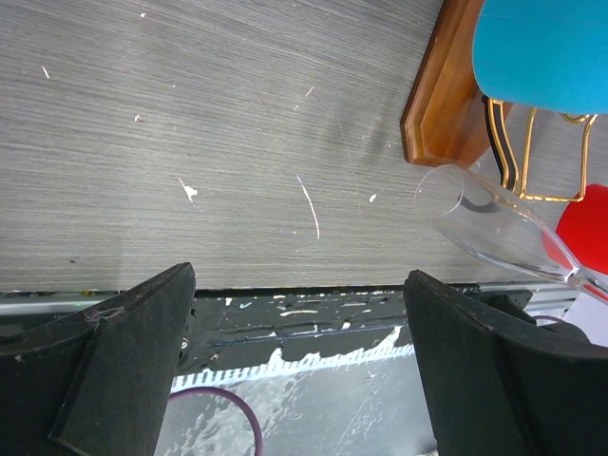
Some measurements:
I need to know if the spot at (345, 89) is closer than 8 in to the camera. nope
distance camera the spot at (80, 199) roughly 11 in
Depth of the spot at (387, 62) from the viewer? roughly 13 in
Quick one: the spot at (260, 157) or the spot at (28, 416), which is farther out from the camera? the spot at (260, 157)
